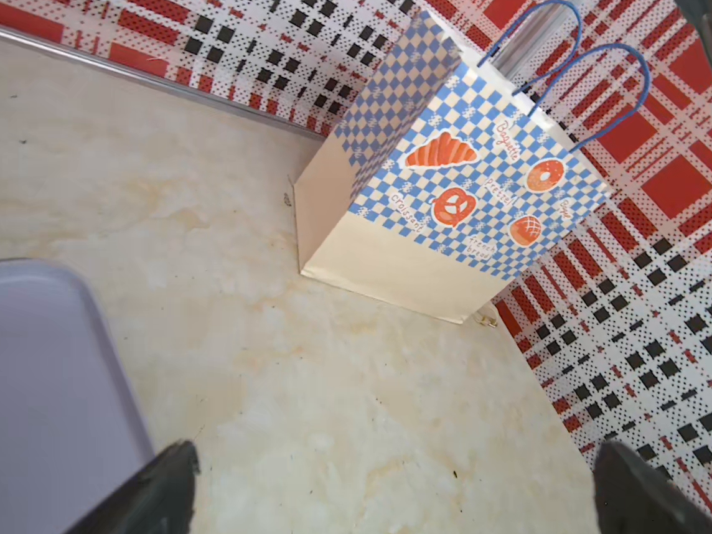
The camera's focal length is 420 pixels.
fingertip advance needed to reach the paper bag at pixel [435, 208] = 0.358 m
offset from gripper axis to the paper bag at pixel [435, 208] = 0.050 m right / 0.101 m down
